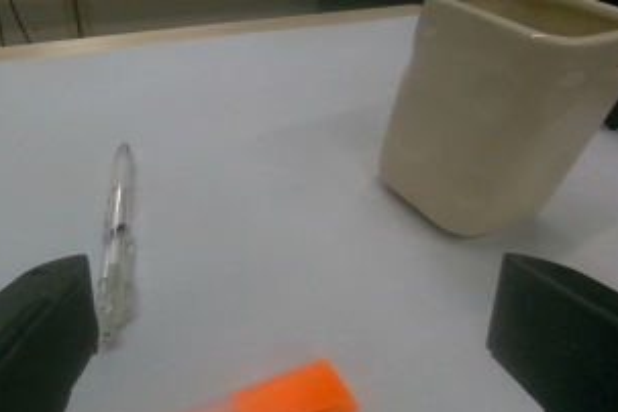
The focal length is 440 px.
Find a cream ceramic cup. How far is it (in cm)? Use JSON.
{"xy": [523, 66], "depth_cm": 17.7}
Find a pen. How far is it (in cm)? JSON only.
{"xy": [115, 282], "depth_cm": 19.3}
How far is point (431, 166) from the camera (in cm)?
23.0
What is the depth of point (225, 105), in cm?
34.3
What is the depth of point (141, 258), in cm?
21.7
